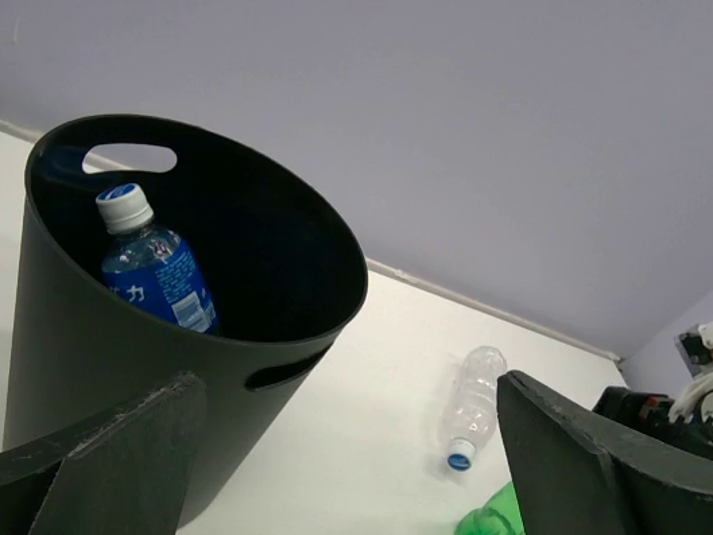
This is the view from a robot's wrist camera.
Making a two-panel strip of the blue-capped bottle at (150,268) and the green bottle at (489,534) arranged as they are in the photo, which panel goes on the left, the blue-capped bottle at (150,268) or the green bottle at (489,534)?

the blue-capped bottle

If this photo were mirrored left-to-right, would the blue-capped bottle at (150,268) then appear to the right of the green bottle at (489,534)?

yes

